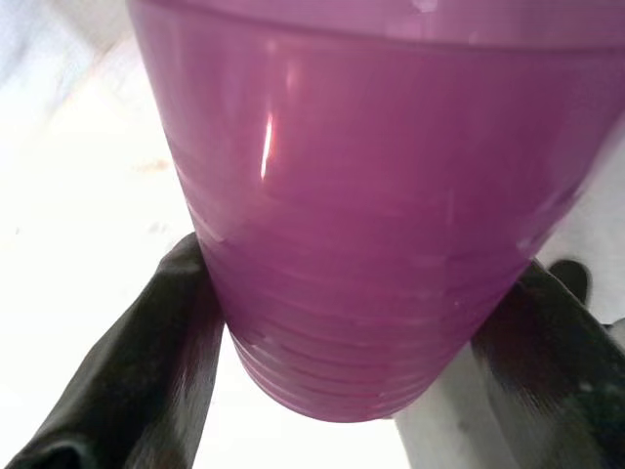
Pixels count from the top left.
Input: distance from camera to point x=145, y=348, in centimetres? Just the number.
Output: 5.8
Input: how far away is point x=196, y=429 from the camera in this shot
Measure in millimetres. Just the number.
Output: 67
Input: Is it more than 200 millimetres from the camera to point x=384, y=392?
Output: No
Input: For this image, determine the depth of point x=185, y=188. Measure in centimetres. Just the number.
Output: 6.3
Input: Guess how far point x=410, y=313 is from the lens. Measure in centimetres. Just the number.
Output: 6.0
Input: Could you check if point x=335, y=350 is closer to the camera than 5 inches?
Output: Yes
